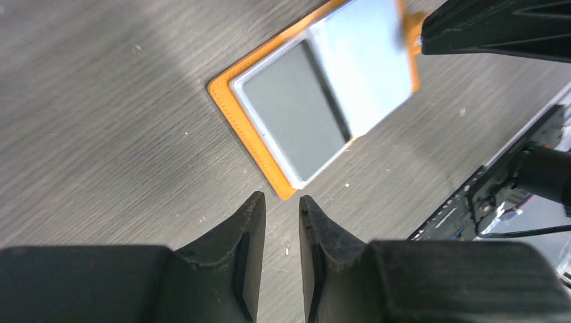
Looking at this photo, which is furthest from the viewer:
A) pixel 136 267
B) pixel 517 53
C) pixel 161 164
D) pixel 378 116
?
pixel 378 116

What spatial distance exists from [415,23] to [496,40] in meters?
0.107

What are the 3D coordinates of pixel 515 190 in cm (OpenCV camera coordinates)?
(31.8, 3.8, 39.7)

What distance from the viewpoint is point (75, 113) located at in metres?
0.148

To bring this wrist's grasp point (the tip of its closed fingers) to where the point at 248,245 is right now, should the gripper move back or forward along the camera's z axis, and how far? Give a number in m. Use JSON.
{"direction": "back", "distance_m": 0.065}

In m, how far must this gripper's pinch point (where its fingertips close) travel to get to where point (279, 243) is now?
0.107

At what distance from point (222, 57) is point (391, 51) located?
129 millimetres

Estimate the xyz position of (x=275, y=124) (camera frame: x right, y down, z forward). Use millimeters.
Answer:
(-7, -26, 192)

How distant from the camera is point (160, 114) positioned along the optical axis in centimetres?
16.8

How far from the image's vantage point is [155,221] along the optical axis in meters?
0.188

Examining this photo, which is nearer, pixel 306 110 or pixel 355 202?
pixel 306 110

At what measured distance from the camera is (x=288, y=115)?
0.640 feet

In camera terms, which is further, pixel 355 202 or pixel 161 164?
pixel 355 202

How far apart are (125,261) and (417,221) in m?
0.352

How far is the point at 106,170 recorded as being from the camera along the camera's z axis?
16.4 centimetres

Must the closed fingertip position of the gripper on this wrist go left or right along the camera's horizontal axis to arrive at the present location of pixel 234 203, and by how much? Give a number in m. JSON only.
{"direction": "left", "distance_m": 0.034}

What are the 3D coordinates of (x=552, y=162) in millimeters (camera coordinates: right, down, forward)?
(326, -1, 351)

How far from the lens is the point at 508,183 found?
38.2 cm

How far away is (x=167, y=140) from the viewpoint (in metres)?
0.175

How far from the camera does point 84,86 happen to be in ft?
0.481

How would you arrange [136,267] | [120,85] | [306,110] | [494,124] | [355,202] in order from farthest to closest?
1. [494,124]
2. [355,202]
3. [306,110]
4. [120,85]
5. [136,267]

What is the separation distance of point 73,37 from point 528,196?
573mm

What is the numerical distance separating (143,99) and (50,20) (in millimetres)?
51

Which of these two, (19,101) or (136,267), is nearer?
(136,267)

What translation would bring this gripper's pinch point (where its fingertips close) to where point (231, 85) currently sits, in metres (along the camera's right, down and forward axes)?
(-0.030, -0.064, 0.024)

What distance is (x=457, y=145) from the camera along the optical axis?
323 millimetres

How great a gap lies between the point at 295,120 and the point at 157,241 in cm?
12.2
